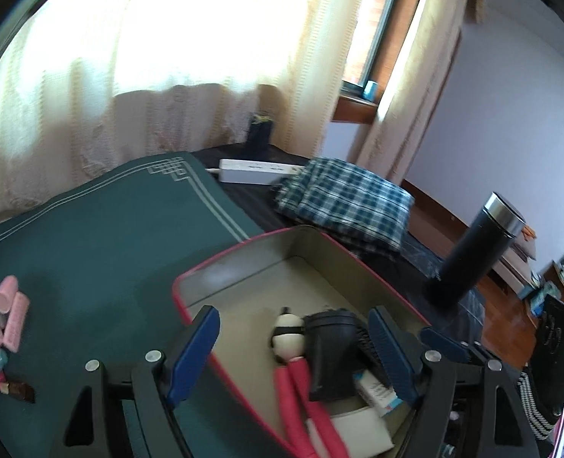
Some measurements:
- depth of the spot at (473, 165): 175.9 cm
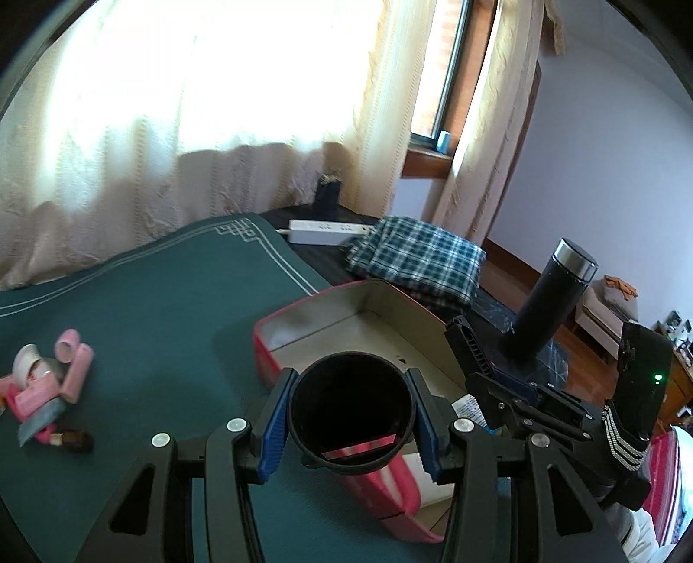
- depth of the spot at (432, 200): 112.7 cm
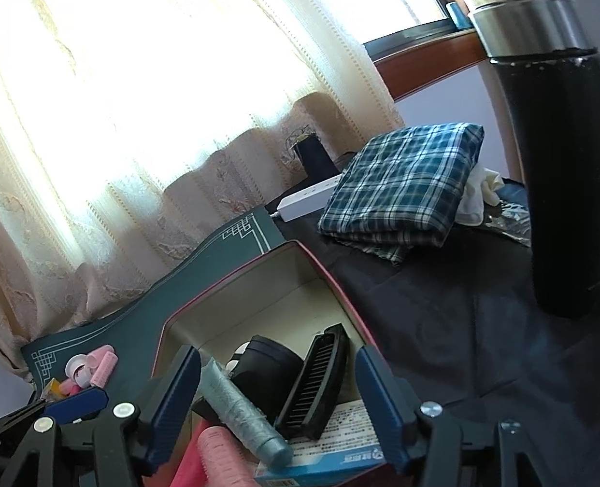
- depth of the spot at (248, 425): 14.4 cm
